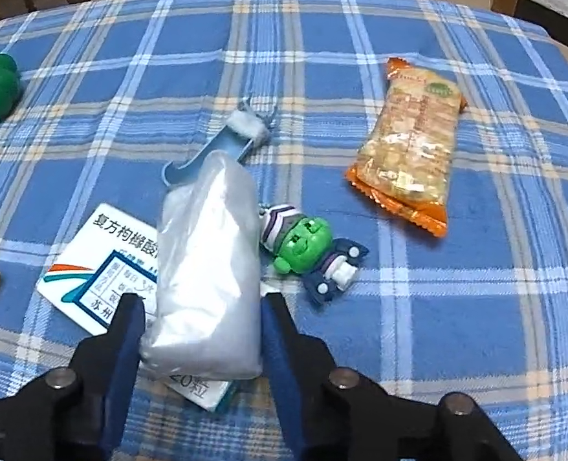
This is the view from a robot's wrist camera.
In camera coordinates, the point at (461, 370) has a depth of 14.3 centimetres.
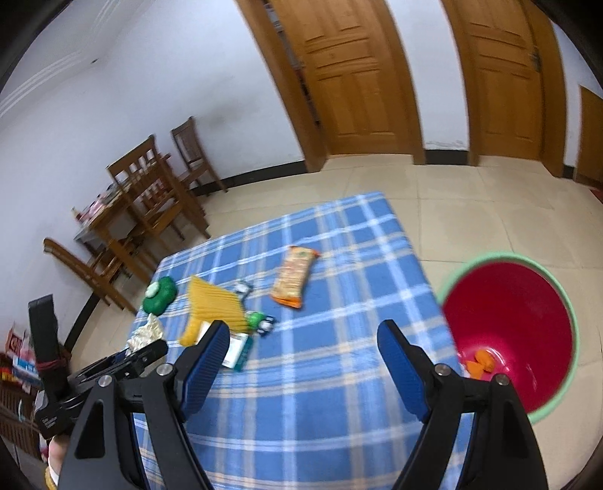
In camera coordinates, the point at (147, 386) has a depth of 5.8 centimetres.
